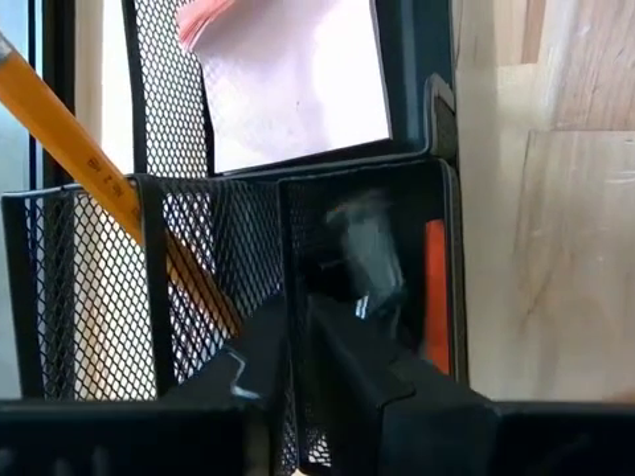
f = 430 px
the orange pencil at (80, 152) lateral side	Left.
